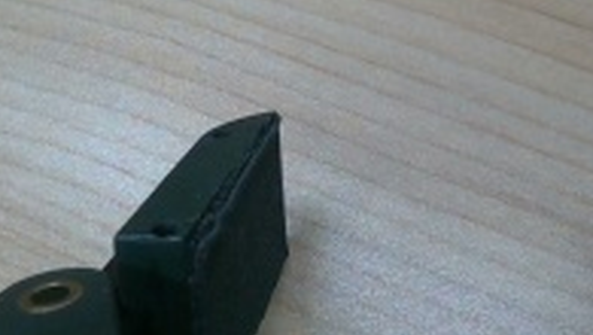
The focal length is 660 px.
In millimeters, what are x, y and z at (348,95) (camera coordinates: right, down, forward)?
(10, -13, 122)

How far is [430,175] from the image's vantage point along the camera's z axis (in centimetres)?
11.2

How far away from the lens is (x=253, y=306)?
0.082 m

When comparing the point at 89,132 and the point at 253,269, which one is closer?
the point at 253,269

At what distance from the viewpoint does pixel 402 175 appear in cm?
11.3

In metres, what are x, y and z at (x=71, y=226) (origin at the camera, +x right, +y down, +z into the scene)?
(-0.036, 0.009, 0.119)

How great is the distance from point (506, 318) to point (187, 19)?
8.3cm

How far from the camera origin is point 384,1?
13.0cm

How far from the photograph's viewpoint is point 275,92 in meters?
0.124

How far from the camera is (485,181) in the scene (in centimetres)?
11.0

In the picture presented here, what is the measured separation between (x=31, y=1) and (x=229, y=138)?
7.9cm

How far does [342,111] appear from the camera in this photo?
120 millimetres

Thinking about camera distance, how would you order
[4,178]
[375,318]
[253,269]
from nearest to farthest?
1. [253,269]
2. [375,318]
3. [4,178]

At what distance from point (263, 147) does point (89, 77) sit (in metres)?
0.061

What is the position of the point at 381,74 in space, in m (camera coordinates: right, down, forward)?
(0.016, -0.017, 0.122)

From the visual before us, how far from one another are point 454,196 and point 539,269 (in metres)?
0.018

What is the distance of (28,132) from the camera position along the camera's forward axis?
0.129m

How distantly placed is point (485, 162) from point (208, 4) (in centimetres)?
6.4

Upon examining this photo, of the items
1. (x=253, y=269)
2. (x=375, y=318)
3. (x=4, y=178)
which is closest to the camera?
(x=253, y=269)

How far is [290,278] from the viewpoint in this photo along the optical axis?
0.109 metres

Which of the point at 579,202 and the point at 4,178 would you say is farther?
the point at 4,178

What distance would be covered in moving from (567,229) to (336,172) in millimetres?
40

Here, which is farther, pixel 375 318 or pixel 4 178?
pixel 4 178
